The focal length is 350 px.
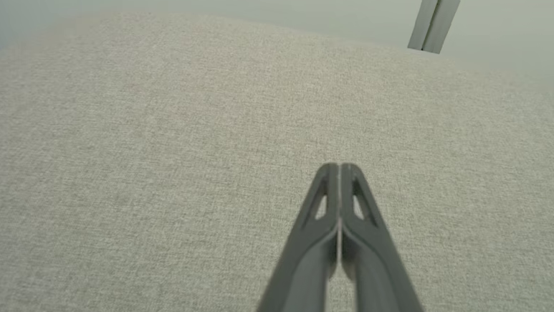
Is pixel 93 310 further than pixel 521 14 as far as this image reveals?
No

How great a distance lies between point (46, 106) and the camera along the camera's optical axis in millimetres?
281

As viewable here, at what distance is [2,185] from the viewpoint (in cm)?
22.2

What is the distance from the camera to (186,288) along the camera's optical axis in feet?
0.590

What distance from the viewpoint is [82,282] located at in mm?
181

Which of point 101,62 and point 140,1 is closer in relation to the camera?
point 101,62

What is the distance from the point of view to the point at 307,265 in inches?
2.80

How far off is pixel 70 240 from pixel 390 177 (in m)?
0.193

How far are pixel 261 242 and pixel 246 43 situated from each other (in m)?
0.257

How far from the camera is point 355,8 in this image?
710 millimetres

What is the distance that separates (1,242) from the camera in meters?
0.195

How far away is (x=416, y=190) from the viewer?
229 mm

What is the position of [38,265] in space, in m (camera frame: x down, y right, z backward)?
(0.054, -0.117, -0.186)

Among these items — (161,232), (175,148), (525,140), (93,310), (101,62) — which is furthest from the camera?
(101,62)

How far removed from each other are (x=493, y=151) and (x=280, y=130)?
0.574 ft

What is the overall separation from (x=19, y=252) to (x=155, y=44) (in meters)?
0.244

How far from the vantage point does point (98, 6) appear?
79.8 centimetres

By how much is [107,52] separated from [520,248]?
383 millimetres

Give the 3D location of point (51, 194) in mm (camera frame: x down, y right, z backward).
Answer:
(22, -128, -217)

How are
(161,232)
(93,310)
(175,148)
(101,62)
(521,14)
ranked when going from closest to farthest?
1. (93,310)
2. (161,232)
3. (175,148)
4. (101,62)
5. (521,14)

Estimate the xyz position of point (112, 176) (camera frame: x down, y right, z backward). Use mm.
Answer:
(12, -99, -229)

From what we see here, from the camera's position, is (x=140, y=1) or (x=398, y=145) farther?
(x=140, y=1)

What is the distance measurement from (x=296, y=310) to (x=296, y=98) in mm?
253
